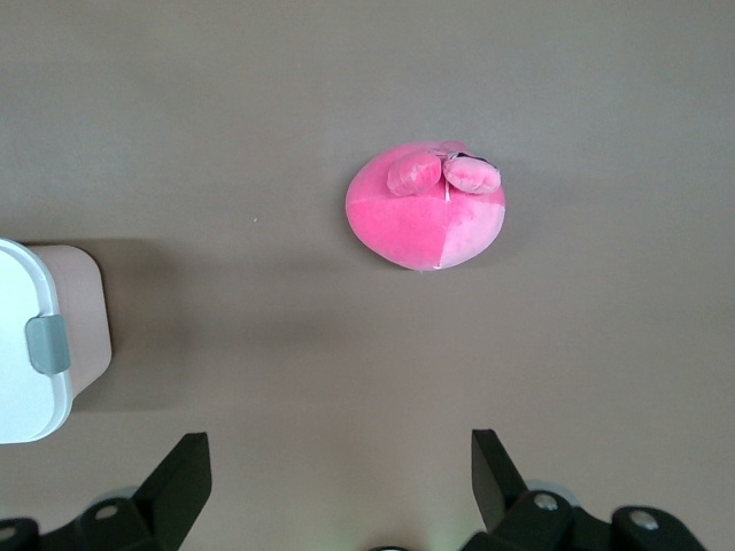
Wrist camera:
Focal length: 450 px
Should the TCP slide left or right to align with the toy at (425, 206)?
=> Right
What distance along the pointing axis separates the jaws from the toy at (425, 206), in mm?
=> About 299 mm
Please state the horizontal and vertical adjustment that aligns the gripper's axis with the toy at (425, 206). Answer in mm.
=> 69 mm to the right; 98 mm up
